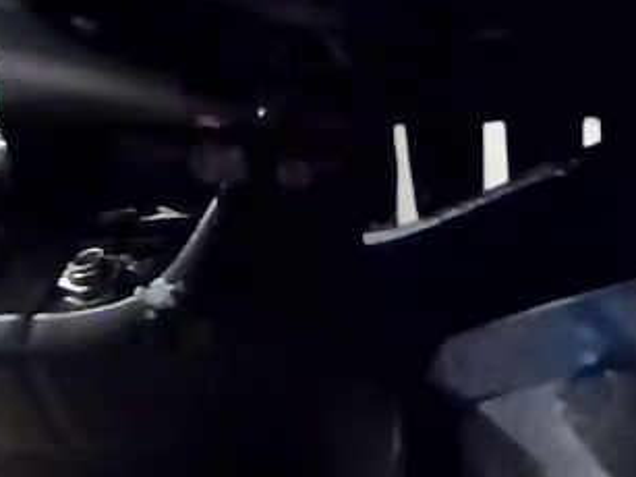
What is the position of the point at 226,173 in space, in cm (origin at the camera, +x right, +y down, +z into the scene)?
(-0.9, -0.7, 7.0)

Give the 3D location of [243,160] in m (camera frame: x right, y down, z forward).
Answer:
(-0.008, -0.008, 0.070)

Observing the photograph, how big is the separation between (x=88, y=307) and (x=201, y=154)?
1.9cm

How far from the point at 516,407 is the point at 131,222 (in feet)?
0.161

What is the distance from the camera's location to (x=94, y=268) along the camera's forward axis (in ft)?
0.227

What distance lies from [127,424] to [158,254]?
0.017 meters

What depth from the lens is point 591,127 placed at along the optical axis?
0.238 ft

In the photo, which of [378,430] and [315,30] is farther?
[378,430]

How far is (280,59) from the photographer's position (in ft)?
0.216

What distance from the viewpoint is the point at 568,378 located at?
7.0 centimetres

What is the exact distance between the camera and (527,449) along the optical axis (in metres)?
0.074

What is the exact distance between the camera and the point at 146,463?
6.9 centimetres

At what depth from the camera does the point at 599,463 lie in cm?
7.0

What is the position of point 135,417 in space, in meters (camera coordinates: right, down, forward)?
(-0.017, 0.018, 0.067)

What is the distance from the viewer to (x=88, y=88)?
71mm

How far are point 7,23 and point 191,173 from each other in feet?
0.075

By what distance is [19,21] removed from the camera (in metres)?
0.069

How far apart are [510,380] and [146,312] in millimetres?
42
